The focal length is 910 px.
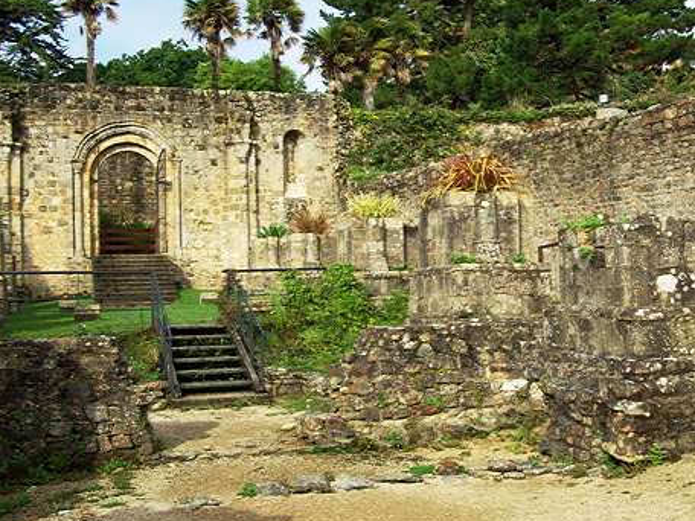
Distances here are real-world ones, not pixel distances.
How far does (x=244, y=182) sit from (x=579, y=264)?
54.4 feet

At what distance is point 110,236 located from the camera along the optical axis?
28595mm

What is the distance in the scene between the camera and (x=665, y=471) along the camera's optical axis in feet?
20.0

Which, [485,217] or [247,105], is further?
[247,105]

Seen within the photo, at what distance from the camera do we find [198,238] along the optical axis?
23338 mm

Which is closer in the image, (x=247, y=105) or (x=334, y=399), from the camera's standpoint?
(x=334, y=399)

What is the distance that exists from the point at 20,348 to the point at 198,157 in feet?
52.7

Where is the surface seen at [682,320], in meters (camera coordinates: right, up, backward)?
(2.50, -0.45, -6.70)

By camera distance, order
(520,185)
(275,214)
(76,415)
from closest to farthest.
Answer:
(76,415), (520,185), (275,214)

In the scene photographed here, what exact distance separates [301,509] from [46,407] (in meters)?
2.79

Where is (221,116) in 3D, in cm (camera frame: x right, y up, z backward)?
(-325, 373, -2354)

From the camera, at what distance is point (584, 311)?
23.9ft

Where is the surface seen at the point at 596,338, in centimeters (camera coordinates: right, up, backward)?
(197, -62, -709)

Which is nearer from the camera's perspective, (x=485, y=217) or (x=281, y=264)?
(x=485, y=217)

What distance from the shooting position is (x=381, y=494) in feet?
21.1

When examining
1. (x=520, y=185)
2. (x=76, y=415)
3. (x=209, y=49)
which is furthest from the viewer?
(x=209, y=49)

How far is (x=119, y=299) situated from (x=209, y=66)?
2474 centimetres

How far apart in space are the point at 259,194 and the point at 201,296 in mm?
3939

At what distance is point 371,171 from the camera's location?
23.3 m

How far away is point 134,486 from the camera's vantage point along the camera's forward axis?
702 centimetres

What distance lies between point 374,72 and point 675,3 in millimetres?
10185

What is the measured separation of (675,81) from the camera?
2656 cm

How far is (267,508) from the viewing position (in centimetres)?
619
